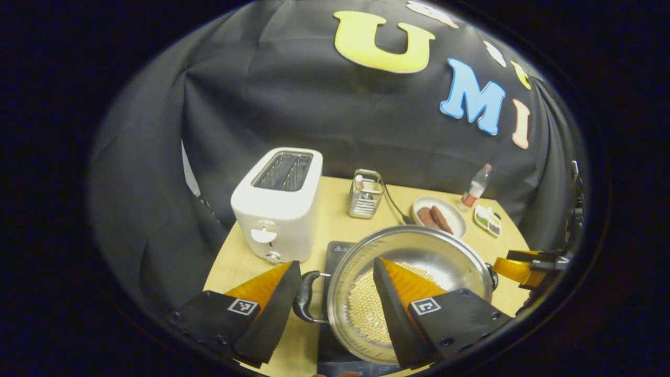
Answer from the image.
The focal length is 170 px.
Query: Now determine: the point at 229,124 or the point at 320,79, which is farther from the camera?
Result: Farther: the point at 229,124
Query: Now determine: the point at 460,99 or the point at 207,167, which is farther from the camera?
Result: Farther: the point at 207,167
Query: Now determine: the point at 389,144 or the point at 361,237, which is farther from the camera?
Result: Farther: the point at 389,144
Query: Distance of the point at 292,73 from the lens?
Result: Roughly 360 mm from the viewpoint.
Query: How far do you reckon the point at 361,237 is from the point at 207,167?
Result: Around 628 mm.
